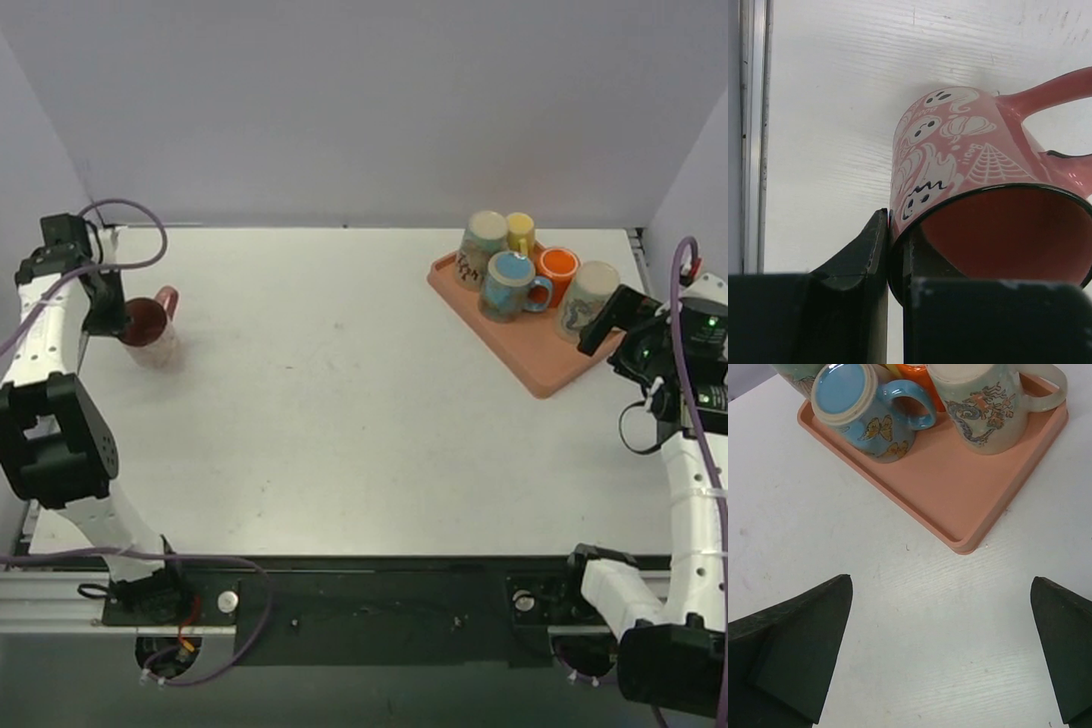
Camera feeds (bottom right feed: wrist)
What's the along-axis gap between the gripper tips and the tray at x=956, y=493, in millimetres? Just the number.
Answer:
223
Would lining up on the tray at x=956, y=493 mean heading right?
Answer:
Yes.
